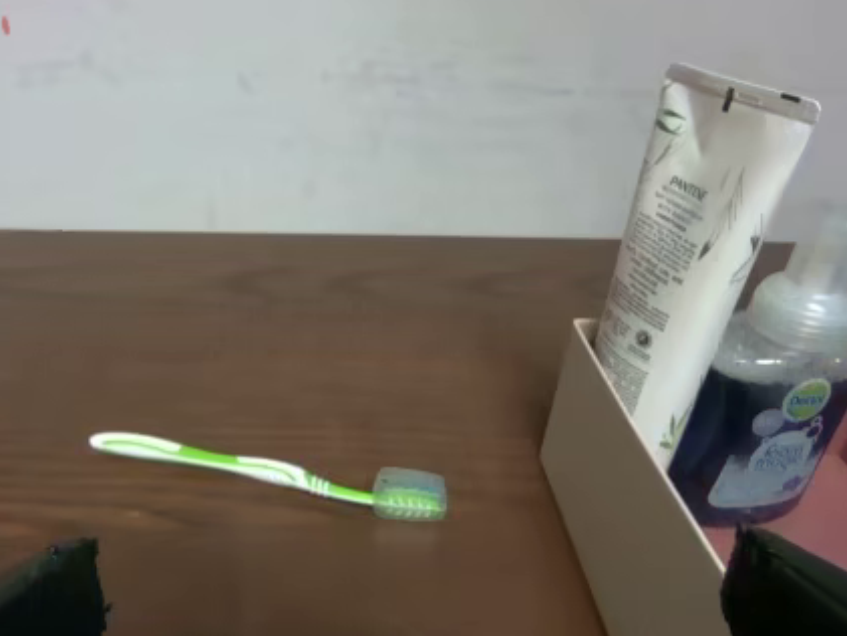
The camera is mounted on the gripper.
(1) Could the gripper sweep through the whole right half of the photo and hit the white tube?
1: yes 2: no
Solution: 1
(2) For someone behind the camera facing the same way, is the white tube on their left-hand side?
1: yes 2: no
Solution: 2
